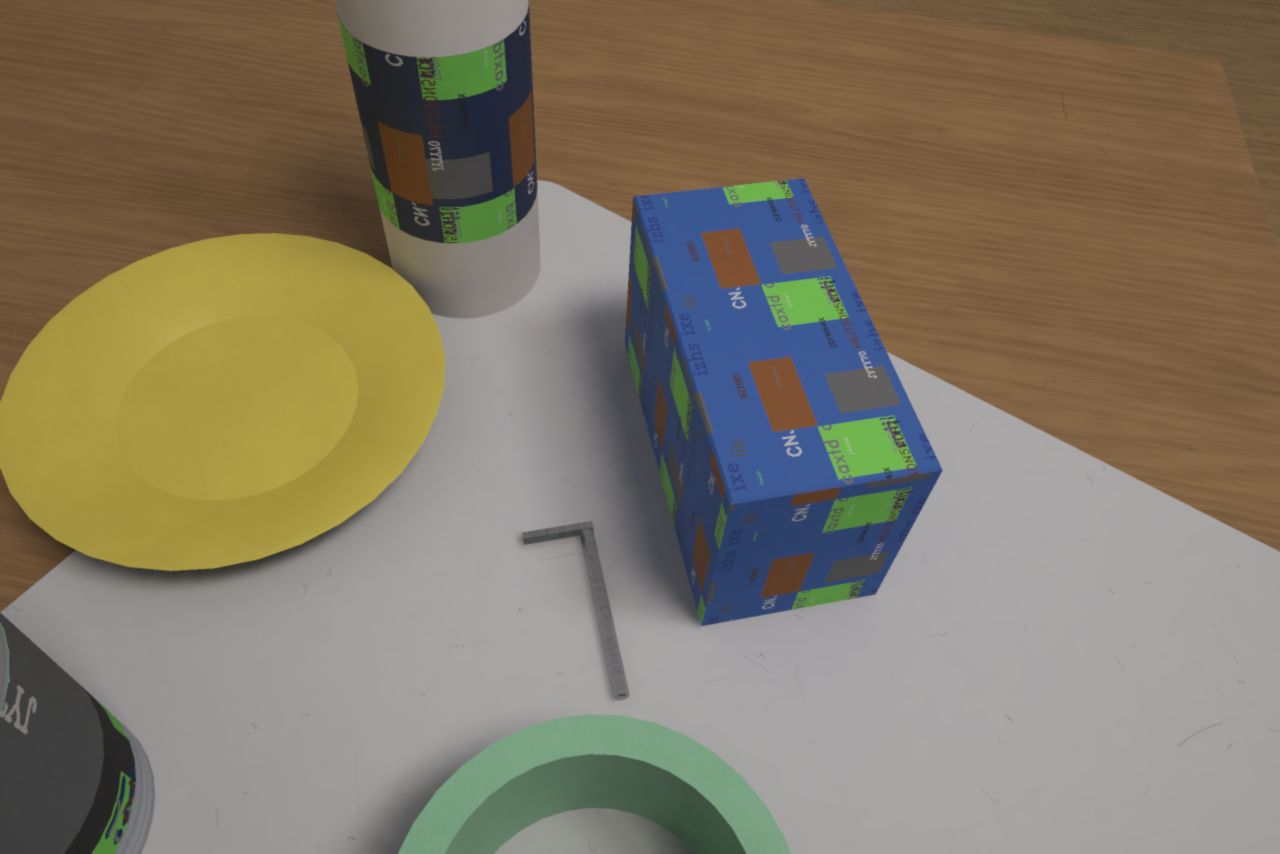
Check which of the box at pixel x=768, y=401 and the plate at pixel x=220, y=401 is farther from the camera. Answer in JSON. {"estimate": "plate"}
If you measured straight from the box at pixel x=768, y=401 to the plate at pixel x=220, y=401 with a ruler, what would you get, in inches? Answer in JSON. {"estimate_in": 8.0}
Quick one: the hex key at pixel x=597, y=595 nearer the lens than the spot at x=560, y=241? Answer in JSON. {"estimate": true}
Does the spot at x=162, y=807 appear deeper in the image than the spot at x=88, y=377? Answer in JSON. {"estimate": false}
